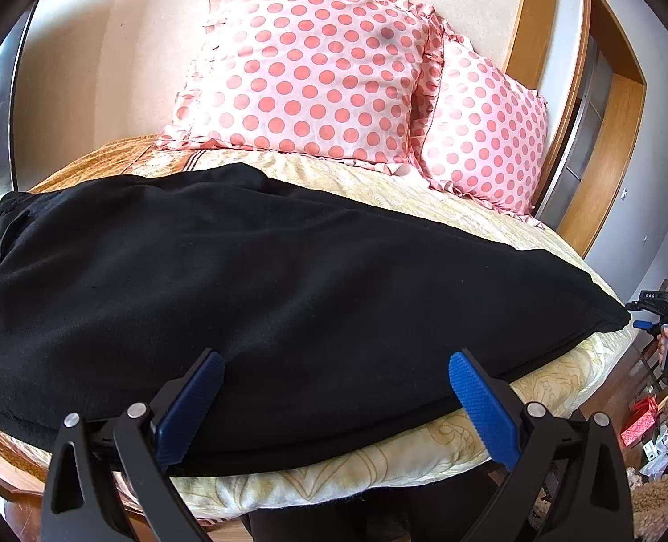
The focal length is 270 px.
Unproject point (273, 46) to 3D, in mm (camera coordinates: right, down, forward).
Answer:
(-108, -396, 349)

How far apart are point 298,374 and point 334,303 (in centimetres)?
5.6

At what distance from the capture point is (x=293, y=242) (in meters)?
0.205

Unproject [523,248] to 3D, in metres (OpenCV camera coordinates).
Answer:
(0.326, -0.041, 0.389)

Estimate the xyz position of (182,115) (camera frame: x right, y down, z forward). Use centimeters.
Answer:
(-29.6, -30.4, 40.7)

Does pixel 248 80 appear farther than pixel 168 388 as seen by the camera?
Yes

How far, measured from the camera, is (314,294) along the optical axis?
0.164 meters

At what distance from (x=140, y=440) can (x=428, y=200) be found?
18.37 inches

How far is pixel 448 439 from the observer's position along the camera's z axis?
0.350 ft

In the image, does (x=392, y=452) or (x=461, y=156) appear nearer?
(x=392, y=452)

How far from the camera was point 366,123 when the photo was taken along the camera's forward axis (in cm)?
44.7

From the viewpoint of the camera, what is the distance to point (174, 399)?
0.225ft

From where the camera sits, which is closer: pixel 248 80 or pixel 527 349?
pixel 527 349

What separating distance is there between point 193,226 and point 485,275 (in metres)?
0.258

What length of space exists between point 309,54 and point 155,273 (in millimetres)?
453

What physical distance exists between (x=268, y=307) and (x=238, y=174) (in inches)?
6.41

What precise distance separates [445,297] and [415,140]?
0.486 metres

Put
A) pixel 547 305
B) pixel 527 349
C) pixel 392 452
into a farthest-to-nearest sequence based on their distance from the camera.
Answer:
pixel 547 305, pixel 527 349, pixel 392 452

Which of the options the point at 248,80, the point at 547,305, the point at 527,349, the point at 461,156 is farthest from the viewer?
the point at 461,156

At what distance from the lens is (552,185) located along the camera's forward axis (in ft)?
3.961

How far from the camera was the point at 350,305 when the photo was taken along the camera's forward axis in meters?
0.167

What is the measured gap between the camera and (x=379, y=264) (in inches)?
8.46

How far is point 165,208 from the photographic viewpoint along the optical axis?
0.599 ft
